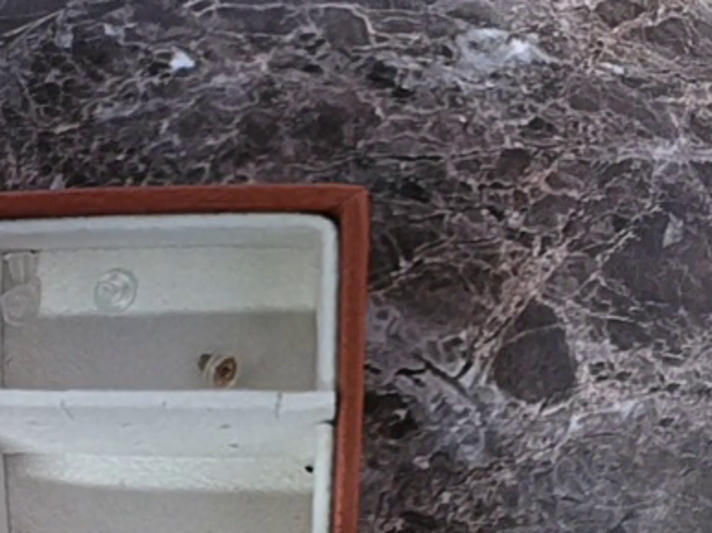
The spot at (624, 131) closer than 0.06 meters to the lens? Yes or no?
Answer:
no
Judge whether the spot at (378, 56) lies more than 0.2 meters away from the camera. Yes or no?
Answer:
no
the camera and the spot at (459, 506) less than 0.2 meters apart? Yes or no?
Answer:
yes
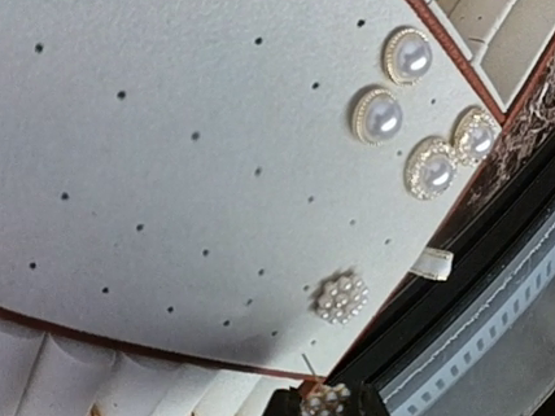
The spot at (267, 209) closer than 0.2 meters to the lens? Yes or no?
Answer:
yes
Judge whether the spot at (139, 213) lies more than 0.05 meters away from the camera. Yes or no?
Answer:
yes
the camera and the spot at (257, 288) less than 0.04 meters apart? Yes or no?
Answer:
no
